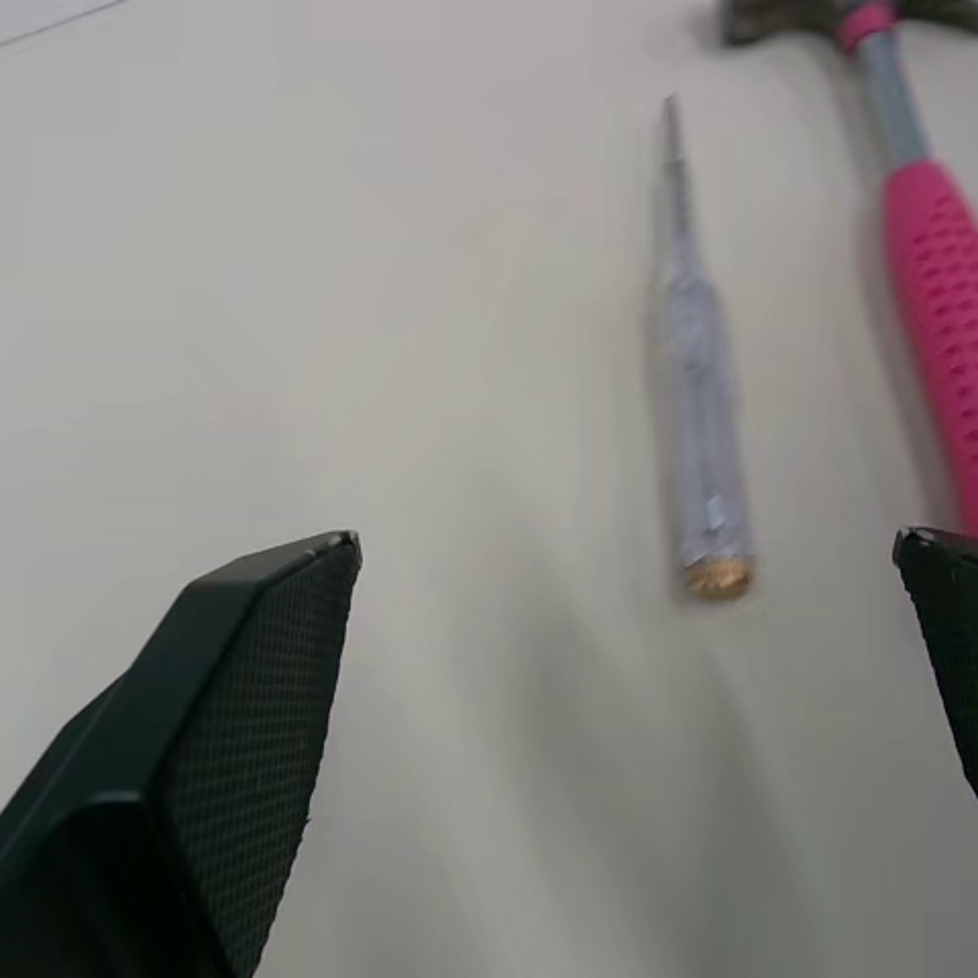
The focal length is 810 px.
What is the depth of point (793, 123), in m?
0.20
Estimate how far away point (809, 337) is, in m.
0.17
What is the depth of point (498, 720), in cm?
14.2
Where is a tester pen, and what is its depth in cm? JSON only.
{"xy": [697, 439], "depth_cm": 15.5}
